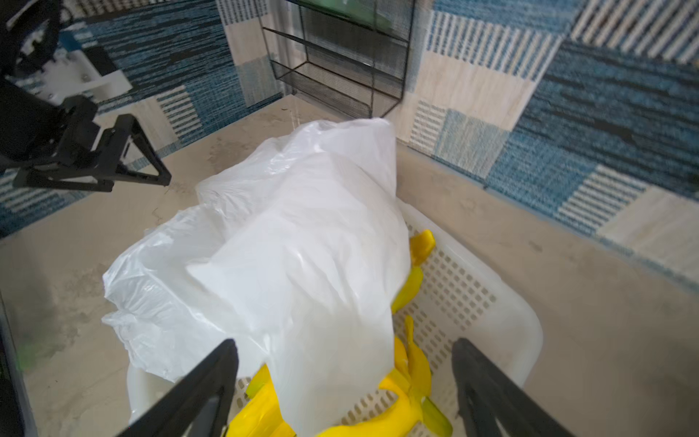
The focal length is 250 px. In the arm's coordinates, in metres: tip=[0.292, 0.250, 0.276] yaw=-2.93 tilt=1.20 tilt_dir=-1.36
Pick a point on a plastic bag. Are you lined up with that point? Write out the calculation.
Plastic bag: at (277, 267)
Where the gripper would land, going straight down: (342, 422)
Gap right in the picture ≈ -0.051 m
Gap up in the picture ≈ 0.068 m
Picture right, in the arm's axes = (cos(yaw), sin(yaw)) = (cos(-2.93), sin(-2.93)) = (-0.978, -0.210)
Picture up, in the arm's axes = (-sin(yaw), cos(yaw)) = (0.210, -0.978)
Move = gap right * picture right + gap up * picture up = -0.051 * (-0.978, -0.210) + 0.068 * (0.210, -0.978) = (0.064, -0.056) m
Goal = tip + move = (0.292, 0.250) + (0.064, -0.056) = (0.356, 0.194) m
Length of the move = sqrt(0.064^2 + (-0.056)^2) = 0.085 m
Lined up (within 0.02 m)? 0.085 >= 0.02, so no
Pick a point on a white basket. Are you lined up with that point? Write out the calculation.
White basket: at (464, 304)
Where the gripper would land, going straight down: (342, 422)
Gap right in the picture ≈ 0.169 m
Gap up in the picture ≈ 0.122 m
Picture right, in the arm's axes = (cos(yaw), sin(yaw)) = (cos(-2.93), sin(-2.93)) = (-0.978, -0.210)
Picture up, in the arm's axes = (-sin(yaw), cos(yaw)) = (0.210, -0.978)
Move = gap right * picture right + gap up * picture up = 0.169 * (-0.978, -0.210) + 0.122 * (0.210, -0.978) = (-0.140, -0.155) m
Goal = tip + move = (0.292, 0.250) + (-0.140, -0.155) = (0.152, 0.095) m
Length of the move = sqrt((-0.140)^2 + (-0.155)^2) = 0.209 m
Lined up (within 0.02 m)? 0.209 >= 0.02, so no
